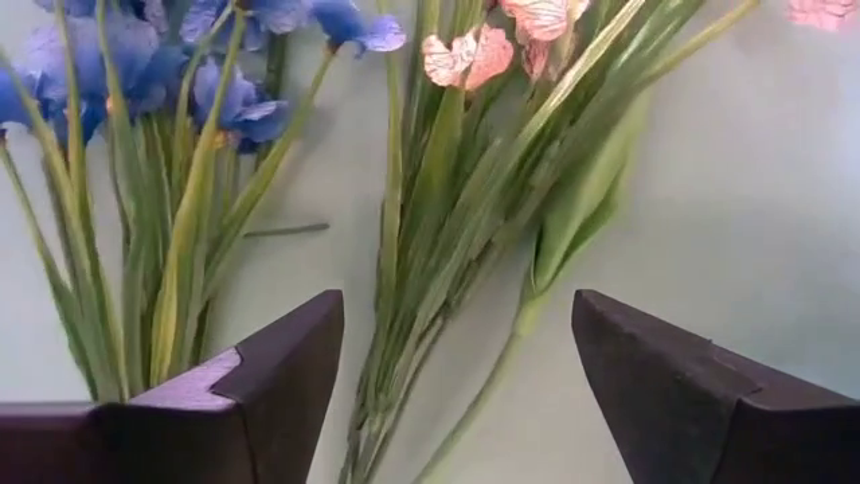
### What translation of the gripper, in its own frame, lands the fingertips on the blue flower at <255, 116>, in m? Roughly is fine. Return JSON. Positive means right and up and forward.
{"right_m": -0.07, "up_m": 0.04, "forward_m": 0.05}

### From where this photo was taken, how far away is the stem at <532, 304>, in m? Roughly is fine. Return JSON.
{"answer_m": 0.14}

### Would a move to the left bring the gripper in line with the stem at <532, 304>? Return JSON.
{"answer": false}

